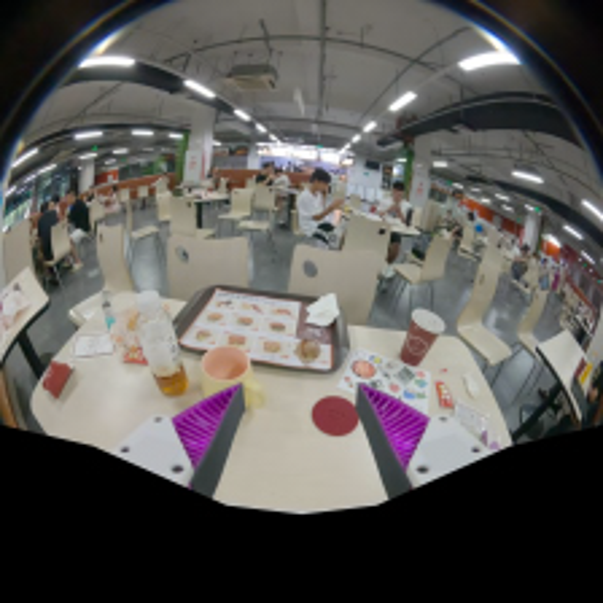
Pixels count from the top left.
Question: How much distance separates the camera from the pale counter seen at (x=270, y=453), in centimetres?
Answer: 31.7cm

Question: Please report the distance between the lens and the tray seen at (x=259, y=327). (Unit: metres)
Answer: 0.588m

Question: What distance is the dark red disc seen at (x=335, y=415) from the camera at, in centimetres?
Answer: 39.6cm

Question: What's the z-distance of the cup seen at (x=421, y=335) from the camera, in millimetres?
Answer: 478mm

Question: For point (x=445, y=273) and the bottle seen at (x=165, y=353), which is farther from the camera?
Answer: Point (x=445, y=273)

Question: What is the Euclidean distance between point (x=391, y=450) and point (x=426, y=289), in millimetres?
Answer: 3393mm

